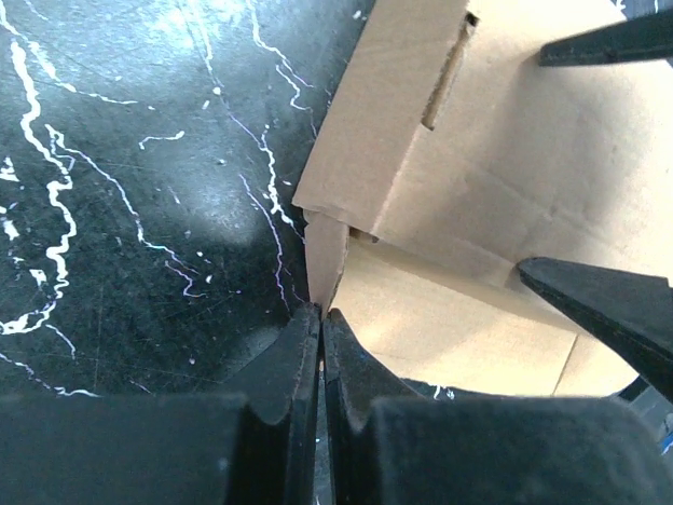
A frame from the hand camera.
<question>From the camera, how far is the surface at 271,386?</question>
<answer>82 millimeters.</answer>
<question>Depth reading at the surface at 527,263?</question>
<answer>146 millimeters.</answer>
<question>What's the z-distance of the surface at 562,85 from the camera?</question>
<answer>135 millimeters.</answer>
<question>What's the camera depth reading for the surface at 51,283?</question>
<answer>132 millimeters.</answer>
